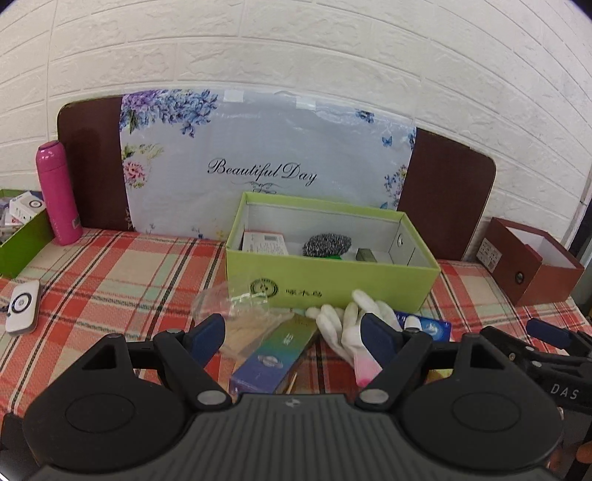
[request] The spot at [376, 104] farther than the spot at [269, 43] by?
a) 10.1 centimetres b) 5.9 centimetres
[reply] b)
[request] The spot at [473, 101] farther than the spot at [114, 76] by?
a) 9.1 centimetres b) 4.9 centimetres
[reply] b)
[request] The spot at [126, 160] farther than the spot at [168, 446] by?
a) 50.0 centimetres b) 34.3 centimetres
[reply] b)
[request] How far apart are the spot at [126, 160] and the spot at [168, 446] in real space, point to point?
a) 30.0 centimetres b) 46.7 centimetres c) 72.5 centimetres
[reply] b)
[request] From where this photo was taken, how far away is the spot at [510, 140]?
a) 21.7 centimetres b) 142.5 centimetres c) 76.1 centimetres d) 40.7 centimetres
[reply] d)
